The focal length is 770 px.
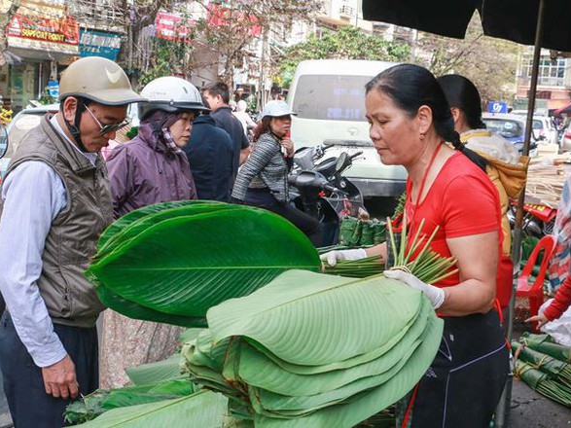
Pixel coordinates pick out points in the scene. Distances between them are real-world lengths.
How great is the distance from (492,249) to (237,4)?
19.9 meters

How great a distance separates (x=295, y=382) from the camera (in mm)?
1571

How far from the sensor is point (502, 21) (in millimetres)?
5045

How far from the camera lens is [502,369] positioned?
7.40 feet

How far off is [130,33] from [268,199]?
19226 millimetres

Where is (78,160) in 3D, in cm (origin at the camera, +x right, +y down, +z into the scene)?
(-73, -19, 272)

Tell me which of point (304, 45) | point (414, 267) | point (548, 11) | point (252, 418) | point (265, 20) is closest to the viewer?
point (252, 418)

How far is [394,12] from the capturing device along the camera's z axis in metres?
4.97

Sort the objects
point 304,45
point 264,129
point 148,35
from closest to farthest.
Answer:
point 264,129
point 148,35
point 304,45

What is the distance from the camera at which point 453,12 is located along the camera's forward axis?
16.7 feet

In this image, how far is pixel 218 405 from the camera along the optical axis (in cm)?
197

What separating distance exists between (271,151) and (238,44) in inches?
675

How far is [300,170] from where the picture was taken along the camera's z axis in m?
7.87

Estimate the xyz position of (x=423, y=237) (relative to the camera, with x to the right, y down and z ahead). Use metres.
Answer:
(0.37, 0.06, 2.08)

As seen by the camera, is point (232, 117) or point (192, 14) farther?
point (192, 14)

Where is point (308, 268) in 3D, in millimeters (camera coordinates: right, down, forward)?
(64, 150, 2099)

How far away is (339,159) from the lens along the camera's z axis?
315 inches

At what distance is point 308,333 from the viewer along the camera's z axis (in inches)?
64.0

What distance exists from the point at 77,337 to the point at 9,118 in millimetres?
20274

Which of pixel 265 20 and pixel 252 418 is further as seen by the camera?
pixel 265 20

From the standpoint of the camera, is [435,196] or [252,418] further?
[435,196]

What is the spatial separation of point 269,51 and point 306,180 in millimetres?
23324

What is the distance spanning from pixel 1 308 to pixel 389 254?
259 cm
